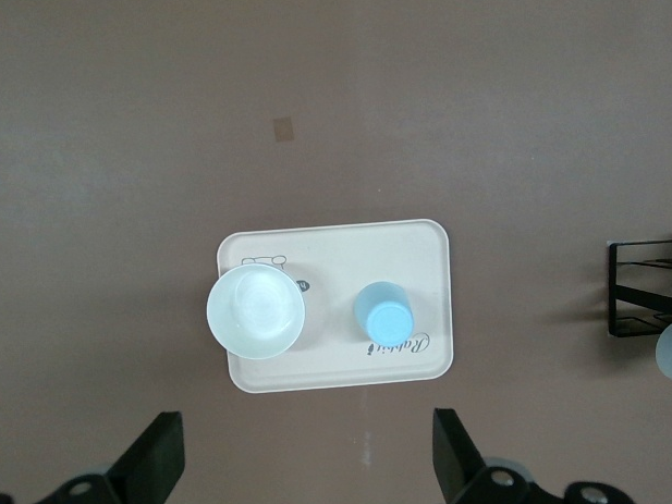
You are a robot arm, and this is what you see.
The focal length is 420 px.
- Between the surface at (431, 261) and the surface at (117, 490), what's the distance? (Unit: cm)
- 49.6 cm
- depth from camera for the surface at (182, 255)
(Unit: cm)
- 55.9 cm
- Quick one: depth of the surface at (207, 440)? (Unit: cm)
- 58.4 cm
